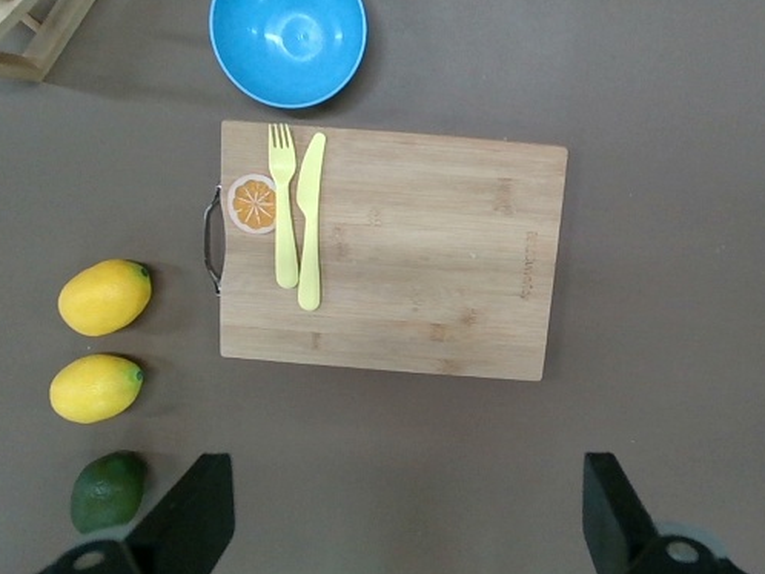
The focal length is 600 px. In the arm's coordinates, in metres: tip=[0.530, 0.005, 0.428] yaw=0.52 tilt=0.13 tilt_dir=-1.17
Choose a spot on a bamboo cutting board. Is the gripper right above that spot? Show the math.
Bamboo cutting board: at (440, 226)
Where the gripper would land: (443, 210)
Gap right in the picture ≈ -0.003 m
Gap up in the picture ≈ -0.016 m
Picture right, in the arm's axes = (cos(yaw), sin(yaw)) = (cos(0.52), sin(0.52)) = (0.868, 0.497)
Picture up, in the arm's axes = (-sin(yaw), cos(yaw)) = (-0.497, 0.868)
Move = gap right × picture right + gap up × picture up = -0.003 × (0.868, 0.497) + (-0.016) × (-0.497, 0.868) = (0.005, -0.015) m
New position = tip + move = (0.530, 0.005) + (0.005, -0.015) = (0.535, -0.010) m
Distance to move = √(0.005² + (-0.015)²) = 0.016 m
Lined up (within 0.02 m)? 0.016 < 0.02, so yes
